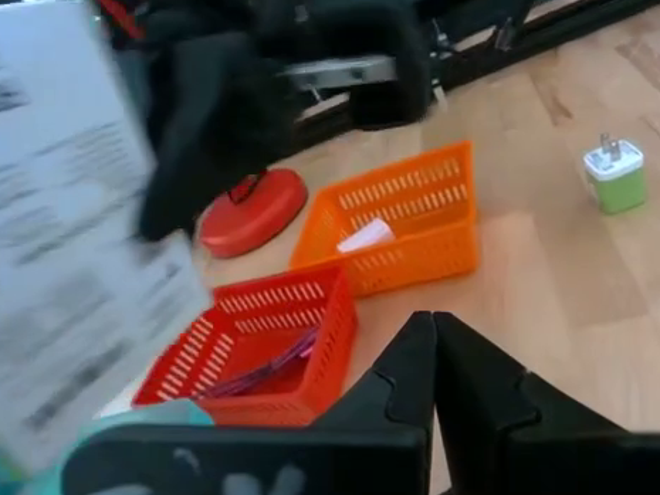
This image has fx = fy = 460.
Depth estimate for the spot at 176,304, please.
I'd say 18.9 cm.
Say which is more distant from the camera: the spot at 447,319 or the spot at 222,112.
The spot at 222,112 is more distant.
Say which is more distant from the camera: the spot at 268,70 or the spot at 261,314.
The more distant is the spot at 261,314.
